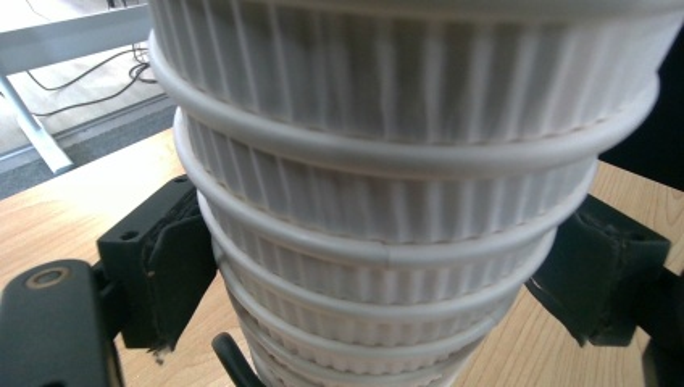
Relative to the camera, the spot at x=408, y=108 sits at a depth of 0.04m.
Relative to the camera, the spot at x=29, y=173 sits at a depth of 1.25m.
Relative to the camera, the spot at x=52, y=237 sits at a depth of 0.30m.
